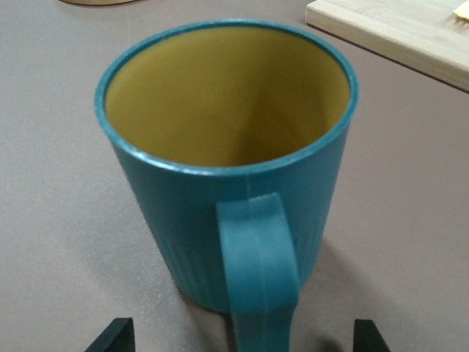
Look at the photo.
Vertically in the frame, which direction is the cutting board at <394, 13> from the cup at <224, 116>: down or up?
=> up
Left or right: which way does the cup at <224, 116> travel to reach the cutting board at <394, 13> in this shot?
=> right
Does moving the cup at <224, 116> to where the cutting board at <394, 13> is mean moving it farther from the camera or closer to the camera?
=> farther
